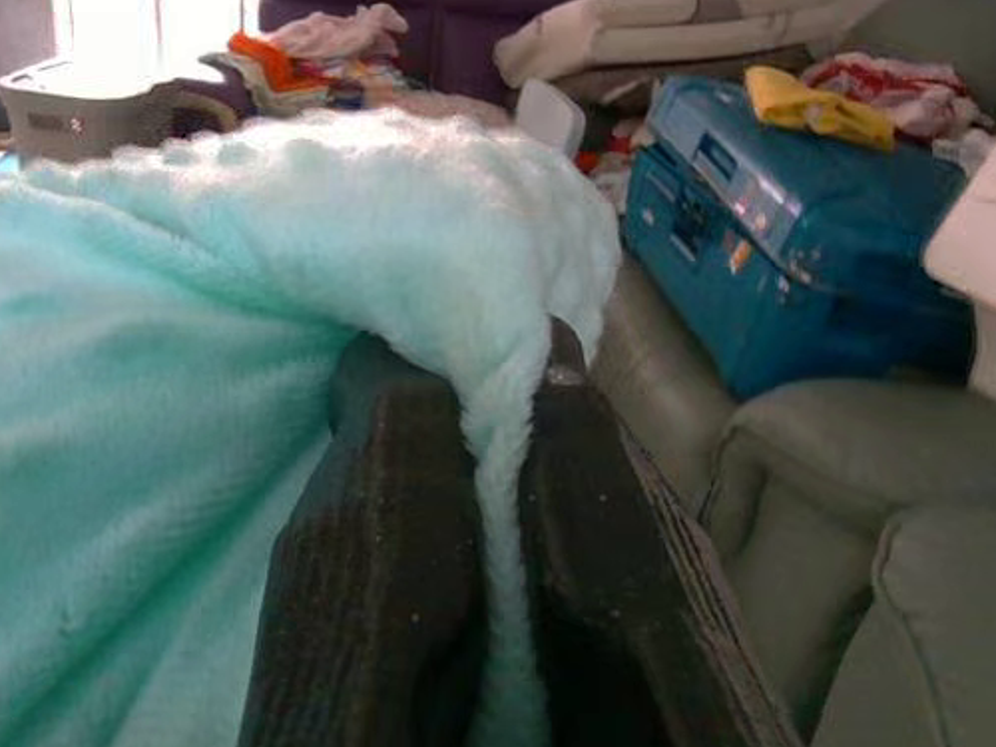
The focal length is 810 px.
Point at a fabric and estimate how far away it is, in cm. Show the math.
Position in the image: (787, 104)
Edges: (747, 90), (890, 126)
Apparent span = sqrt((890 - 747)**2 + (126 - 90)**2) = 147 px
Actual span ~ 19.5 cm
Depth = focal length * actual span / apparent span = 810 * 19.5 / 147 = 107.4 cm
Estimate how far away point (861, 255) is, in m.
0.869
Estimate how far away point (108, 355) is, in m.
0.100
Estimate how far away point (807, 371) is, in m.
0.934
